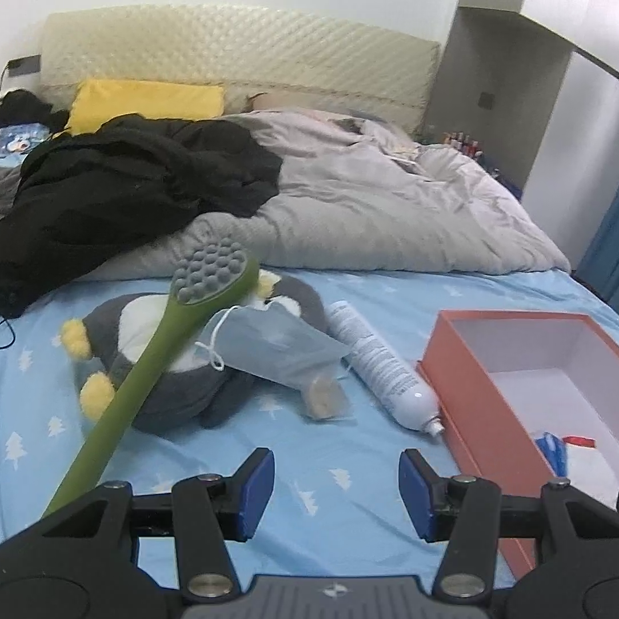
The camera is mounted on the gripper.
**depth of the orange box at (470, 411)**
Roughly 0.474 m.

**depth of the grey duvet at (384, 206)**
Roughly 0.785 m.

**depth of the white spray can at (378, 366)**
Roughly 0.542 m.

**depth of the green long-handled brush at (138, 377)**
Roughly 0.384 m.

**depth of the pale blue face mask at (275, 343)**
Roughly 0.470 m.

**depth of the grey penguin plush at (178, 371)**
Roughly 0.418 m.

